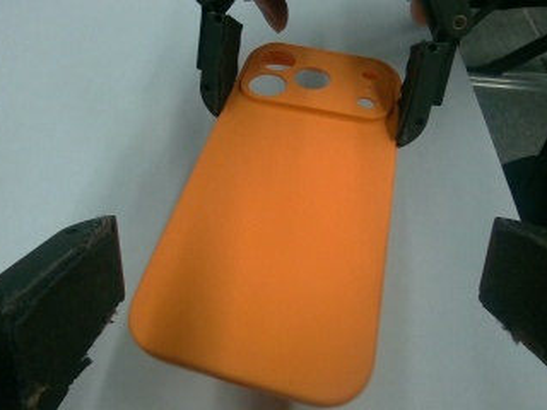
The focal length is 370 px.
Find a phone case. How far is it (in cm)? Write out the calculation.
Location: (274, 248)
Edge pixels: (186, 187), (386, 244)
Apparent span = sqrt((386 - 186)^2 + (244 - 187)^2) = 208 px
Actual span ≈ 7.2 cm
Depth = focal length * actual span / apparent span = 370 * 7.2 / 208 = 12.8 cm
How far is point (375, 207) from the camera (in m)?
0.131
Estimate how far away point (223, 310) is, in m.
0.109
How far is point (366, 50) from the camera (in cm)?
29.5
